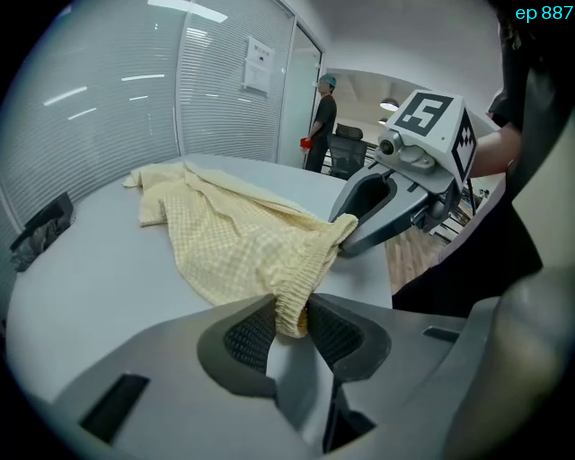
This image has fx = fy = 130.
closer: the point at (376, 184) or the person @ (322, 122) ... point at (376, 184)
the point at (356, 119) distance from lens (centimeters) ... 296.7
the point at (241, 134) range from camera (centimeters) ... 96.8
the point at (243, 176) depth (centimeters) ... 36.2
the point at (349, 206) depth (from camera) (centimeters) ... 15.5
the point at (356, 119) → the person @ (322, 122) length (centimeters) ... 285.6
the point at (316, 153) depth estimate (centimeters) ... 163.3
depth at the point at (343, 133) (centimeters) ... 123.6
